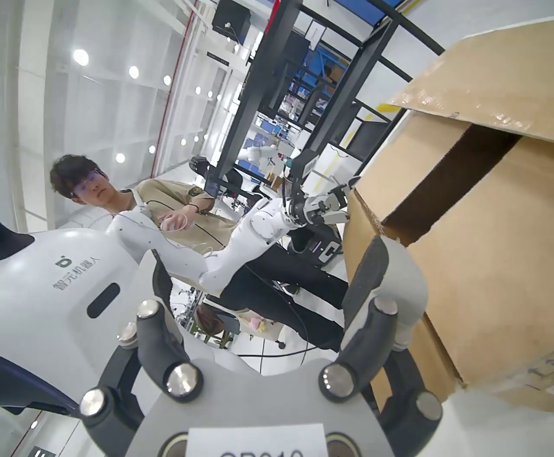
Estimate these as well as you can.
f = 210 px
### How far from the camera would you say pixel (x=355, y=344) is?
6.5 cm

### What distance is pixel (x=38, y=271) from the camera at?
28.5 cm

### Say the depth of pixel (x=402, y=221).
25.4 cm

